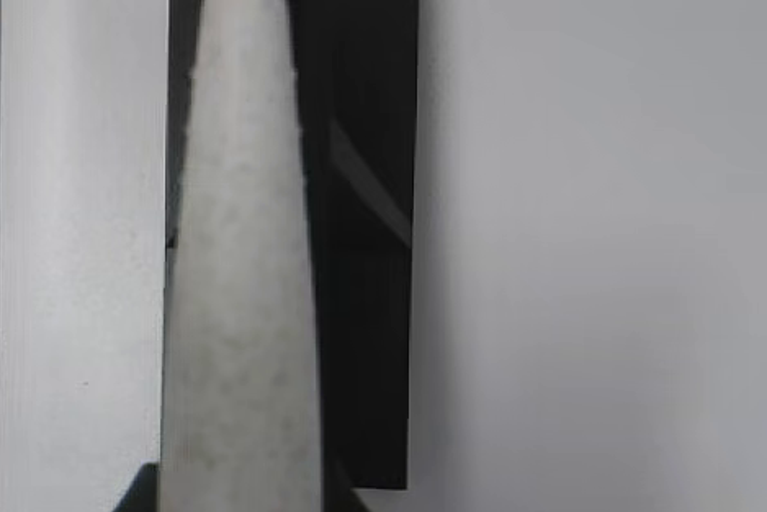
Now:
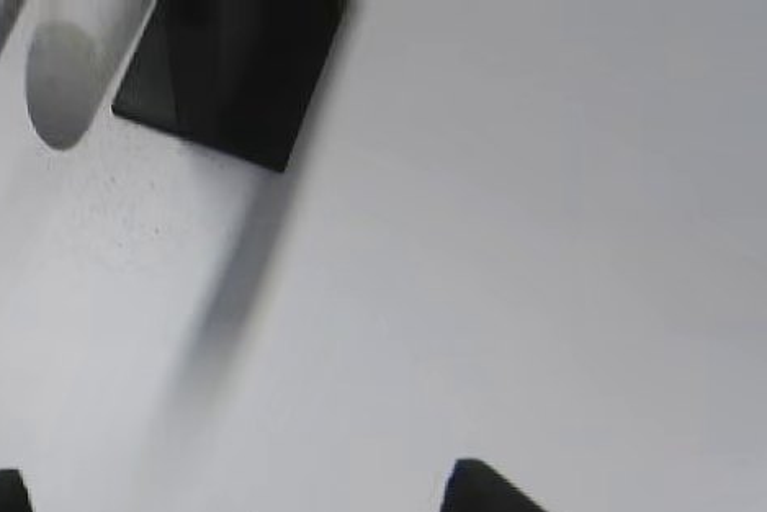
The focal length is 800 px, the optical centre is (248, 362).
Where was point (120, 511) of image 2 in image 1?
out of view
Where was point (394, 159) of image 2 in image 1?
[540, 425]
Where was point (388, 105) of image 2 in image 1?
[509, 350]
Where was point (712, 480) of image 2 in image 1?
out of view
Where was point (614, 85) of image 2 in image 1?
out of view
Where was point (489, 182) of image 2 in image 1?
[677, 417]
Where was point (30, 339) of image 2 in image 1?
out of view
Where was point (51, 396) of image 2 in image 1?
out of view
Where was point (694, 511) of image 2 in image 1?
out of view
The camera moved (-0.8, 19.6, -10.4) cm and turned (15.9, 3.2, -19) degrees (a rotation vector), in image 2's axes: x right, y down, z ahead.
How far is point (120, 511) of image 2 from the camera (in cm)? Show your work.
Match in image 1: out of view, so can't triangulate
Estimated depth: about 30.1 cm
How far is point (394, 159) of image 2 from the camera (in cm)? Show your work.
Match in image 1: (540, 425)
Lens distortion: small
Without the rotation = (540, 425) rotated by (-15.9, -3.2, 19) degrees = (435, 745)
Parallax in y = 745 - 159 = 586 px
Pixels from centre = 745 - 362 = 383 px
Depth = (focal length * move down - pixels from centre * move ahead) / parallax = (800 * 19.6 - 383 * (-10.4)) / 586 = (15680 - (-3983.2)) / 586 = 19663.2 / 586 = 33.6 cm
